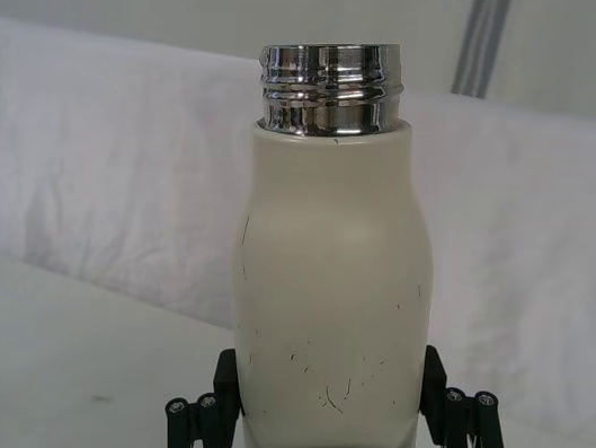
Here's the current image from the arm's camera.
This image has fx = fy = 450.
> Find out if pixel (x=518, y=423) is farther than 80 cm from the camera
No.
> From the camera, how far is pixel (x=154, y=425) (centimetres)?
I'd estimate 35.8 cm.
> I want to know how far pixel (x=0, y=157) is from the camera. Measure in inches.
I'd estimate 25.1 in.
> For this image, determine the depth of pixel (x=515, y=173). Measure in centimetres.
About 44.6 cm from the camera.
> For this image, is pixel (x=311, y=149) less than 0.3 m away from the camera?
Yes.
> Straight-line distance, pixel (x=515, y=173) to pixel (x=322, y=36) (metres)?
They're about 0.395 m apart.
